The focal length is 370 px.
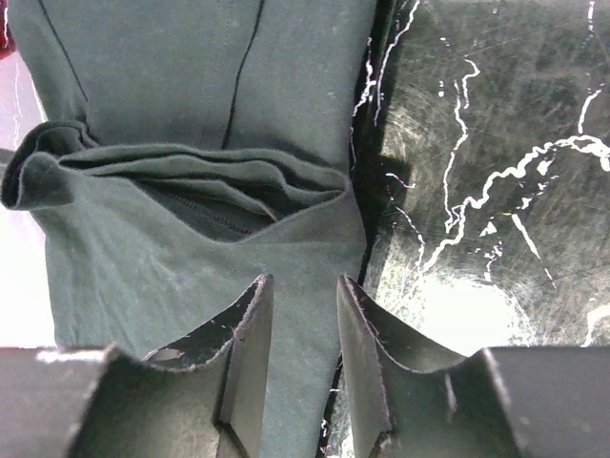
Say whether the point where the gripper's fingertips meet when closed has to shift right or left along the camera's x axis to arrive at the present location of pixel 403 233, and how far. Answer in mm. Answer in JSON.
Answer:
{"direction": "right", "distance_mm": 44}

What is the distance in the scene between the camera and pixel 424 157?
0.15 metres

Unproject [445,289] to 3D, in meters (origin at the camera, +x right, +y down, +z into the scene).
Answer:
(0.060, 0.025, 0.163)

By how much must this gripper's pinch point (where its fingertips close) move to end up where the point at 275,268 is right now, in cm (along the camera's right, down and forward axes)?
(-1.4, -0.2, 3.4)

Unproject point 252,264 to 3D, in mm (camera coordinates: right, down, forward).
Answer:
(-29, 16, 190)

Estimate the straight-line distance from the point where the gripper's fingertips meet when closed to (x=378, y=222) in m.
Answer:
0.05

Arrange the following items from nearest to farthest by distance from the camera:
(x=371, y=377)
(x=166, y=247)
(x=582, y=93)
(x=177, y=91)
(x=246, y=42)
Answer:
(x=371, y=377) → (x=582, y=93) → (x=246, y=42) → (x=177, y=91) → (x=166, y=247)

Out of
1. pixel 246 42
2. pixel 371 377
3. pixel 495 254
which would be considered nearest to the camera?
pixel 371 377

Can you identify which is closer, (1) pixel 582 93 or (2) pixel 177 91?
(1) pixel 582 93

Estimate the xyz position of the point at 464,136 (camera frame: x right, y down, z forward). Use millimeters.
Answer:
(60, -37, 143)

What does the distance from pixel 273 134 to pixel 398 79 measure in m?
0.06

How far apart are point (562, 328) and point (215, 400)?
0.14 m

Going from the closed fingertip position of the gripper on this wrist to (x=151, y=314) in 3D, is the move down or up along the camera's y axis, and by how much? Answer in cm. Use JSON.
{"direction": "down", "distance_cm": 3.5}

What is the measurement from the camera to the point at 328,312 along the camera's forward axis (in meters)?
0.18

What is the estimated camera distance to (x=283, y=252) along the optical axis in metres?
0.17

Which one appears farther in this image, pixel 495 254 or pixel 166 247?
pixel 166 247

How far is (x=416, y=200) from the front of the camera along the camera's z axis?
15.9 cm

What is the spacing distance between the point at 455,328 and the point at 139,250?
0.607ft

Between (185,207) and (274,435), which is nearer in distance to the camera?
(185,207)

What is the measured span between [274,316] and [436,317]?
0.08 metres

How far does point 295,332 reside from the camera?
189 millimetres

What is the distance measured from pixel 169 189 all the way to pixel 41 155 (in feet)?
0.28

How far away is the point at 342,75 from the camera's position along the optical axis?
142mm

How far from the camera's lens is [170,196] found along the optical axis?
19.7 centimetres

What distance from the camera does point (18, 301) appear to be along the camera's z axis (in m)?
0.41

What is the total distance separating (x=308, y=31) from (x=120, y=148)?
0.11 meters

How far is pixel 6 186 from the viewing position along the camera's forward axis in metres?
0.22
